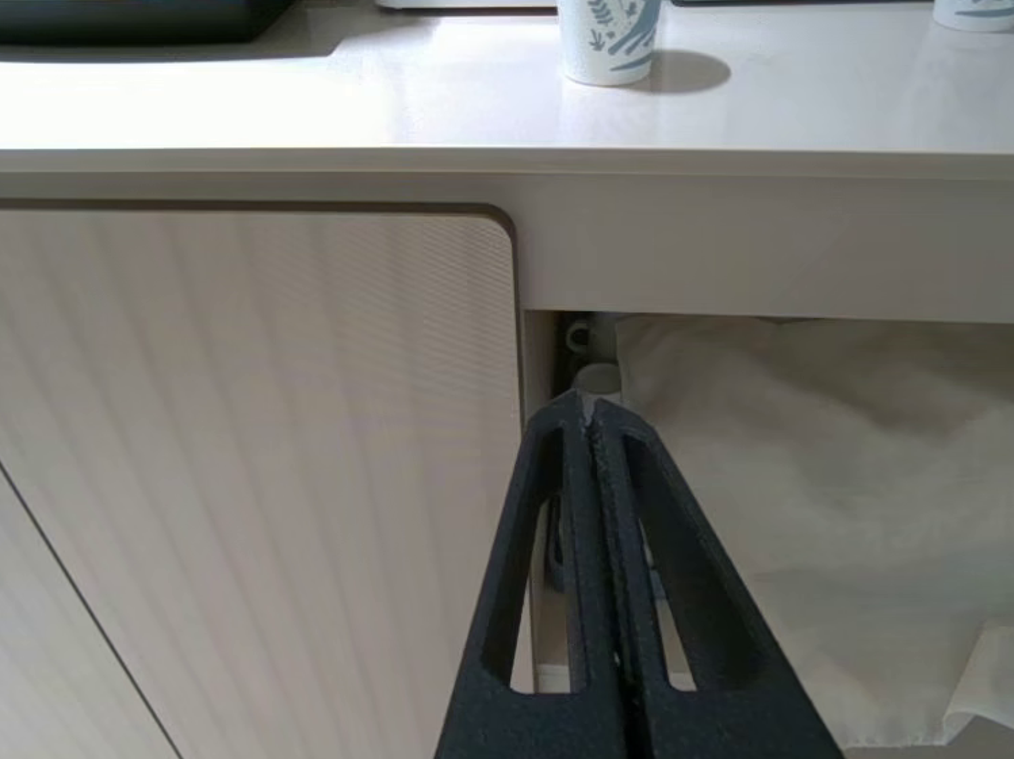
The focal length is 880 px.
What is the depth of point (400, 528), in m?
0.676
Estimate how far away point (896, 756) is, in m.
0.856
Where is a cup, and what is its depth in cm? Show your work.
Pixel: (627, 18)
Opposite edges: (559, 25), (655, 25)
Span in pixels = 655 - 559 = 96 px
True span ≈ 5.5 cm
Depth = focal length × true span / span in pixels = 880 × 5.5 / 96 = 50.4 cm
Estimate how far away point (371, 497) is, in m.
0.655
